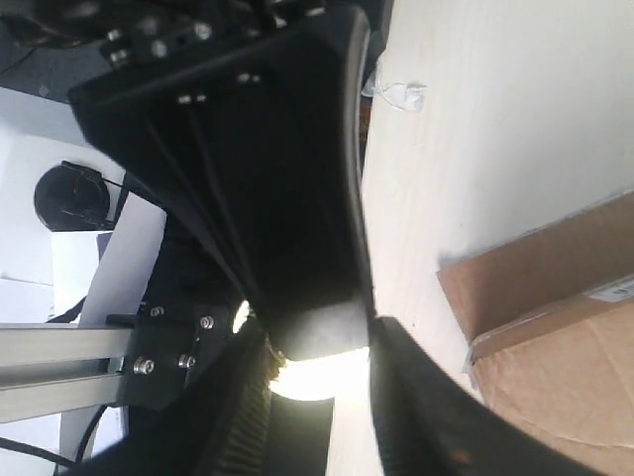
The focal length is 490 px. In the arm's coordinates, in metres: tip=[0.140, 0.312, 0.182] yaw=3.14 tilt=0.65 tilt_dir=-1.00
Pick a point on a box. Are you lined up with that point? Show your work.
Box: pixel (540, 364)
Where the gripper would land if it went straight down: (321, 357)
Gap right in the image ≈ 0.053 m
Gap up in the image ≈ -0.008 m
Image right, in the arm's axes = (cos(yaw), sin(yaw)) = (cos(3.14), sin(3.14)) = (-1.000, 0.002)
Image up, in the arm's axes = (-sin(yaw), cos(yaw)) = (-0.002, -1.000)
Move = gap right · image right + gap up · image up = 0.053 · (-1.000, 0.002) + (-0.008) · (-0.002, -1.000) = (-0.053, 0.008) m
Goal = tip + move = (0.140, 0.312) + (-0.053, 0.008) = (0.087, 0.320) m
Distance to move = √((-0.053)² + 0.008²) = 0.054 m
Lined up (within 0.02 m)? 0.054 ≥ 0.02, so no
